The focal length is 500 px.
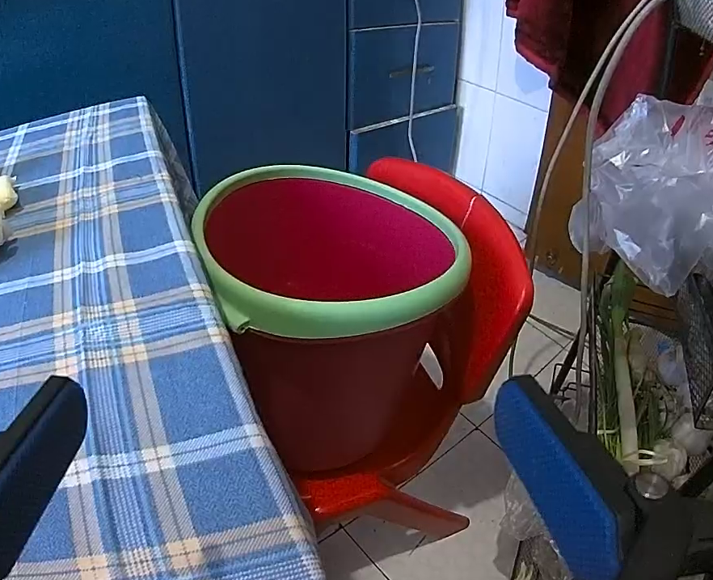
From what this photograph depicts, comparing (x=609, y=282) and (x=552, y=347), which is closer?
(x=609, y=282)

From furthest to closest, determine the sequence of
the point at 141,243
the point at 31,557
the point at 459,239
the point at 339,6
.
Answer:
the point at 339,6
the point at 459,239
the point at 141,243
the point at 31,557

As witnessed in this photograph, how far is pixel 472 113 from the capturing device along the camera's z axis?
4.261 feet

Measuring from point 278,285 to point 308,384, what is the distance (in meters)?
0.21

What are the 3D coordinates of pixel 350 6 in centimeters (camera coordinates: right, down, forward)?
(0.2, -58.8, 91.6)

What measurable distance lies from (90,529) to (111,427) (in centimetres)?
5.3

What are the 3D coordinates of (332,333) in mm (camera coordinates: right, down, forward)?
(-16, 30, 341)

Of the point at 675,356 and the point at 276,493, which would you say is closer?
the point at 276,493

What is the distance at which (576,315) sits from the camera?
107.5 cm

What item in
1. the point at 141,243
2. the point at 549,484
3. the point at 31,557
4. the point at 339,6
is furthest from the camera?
the point at 339,6

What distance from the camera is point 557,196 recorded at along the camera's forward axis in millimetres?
1075

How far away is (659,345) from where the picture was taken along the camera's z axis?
60.3cm

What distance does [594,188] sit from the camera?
0.39m

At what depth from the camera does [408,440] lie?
545mm

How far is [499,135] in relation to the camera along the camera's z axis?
1.26m

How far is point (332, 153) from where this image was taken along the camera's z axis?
3.647 feet

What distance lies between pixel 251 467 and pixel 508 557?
0.65 metres

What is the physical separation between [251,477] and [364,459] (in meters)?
0.35

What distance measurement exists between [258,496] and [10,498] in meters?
0.14

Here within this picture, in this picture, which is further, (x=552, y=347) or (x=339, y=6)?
(x=552, y=347)

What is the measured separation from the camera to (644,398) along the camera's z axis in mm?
520

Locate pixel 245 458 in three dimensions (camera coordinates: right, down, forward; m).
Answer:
(-0.047, 0.074, 0.205)

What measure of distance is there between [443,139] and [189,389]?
1244 mm
